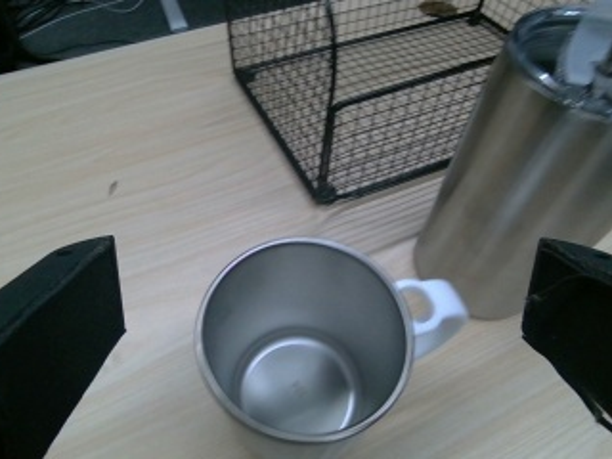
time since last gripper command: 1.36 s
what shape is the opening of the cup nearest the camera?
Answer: it's round.
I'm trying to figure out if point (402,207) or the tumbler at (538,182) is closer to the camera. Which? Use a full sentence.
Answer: When point (402,207) and the tumbler at (538,182) are compared by distance to the camera, the closer is the tumbler at (538,182).
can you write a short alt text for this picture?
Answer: an empty cup with a white handle sits on a light wood-look table between two dark gripper fingers, with a tall metallic container and a black mesh basket behind it.
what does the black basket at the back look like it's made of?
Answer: it looks like it's made of metal wire mesh.
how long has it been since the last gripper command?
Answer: it's been 1.36 s since the last gripper command.
